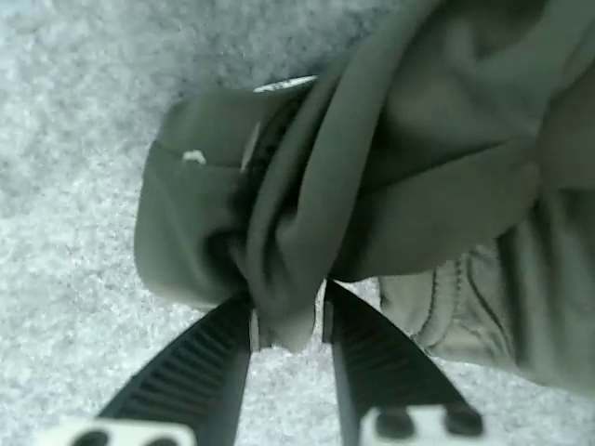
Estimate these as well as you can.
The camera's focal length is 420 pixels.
> please estimate depth for the olive shirt located at <401, 158>
11 cm
> the camera and point <163, 40> less than 7 cm apart?
no
> How far would I have to move to get from point <163, 40> to the olive shirt located at <401, 158> in a straight line?
7 cm
> What's the z-distance of point <168, 126> from the camera?
11 cm
> Does the gap between the lens and point <284, 93> exceed 20 cm?
no
> Tell me the distance from the viewpoint to point <298, 80>.
12 cm
